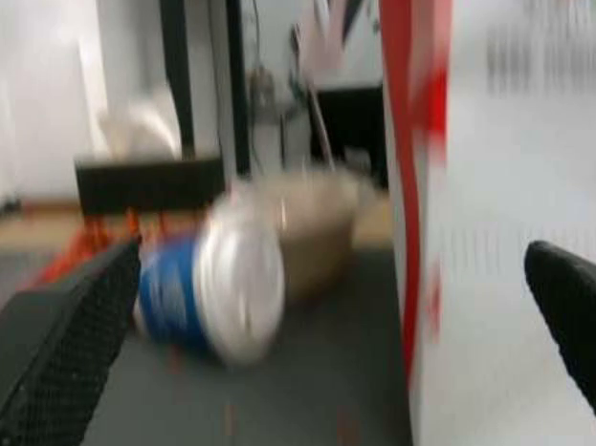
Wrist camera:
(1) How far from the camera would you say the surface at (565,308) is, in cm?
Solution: Around 10.5cm
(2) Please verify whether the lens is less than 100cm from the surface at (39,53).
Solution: Yes
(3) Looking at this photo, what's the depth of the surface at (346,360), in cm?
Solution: Around 37.7cm
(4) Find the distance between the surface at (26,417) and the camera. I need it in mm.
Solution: Around 73mm
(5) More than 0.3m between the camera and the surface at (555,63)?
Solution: No
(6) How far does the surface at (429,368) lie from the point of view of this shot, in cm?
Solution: Around 23.2cm
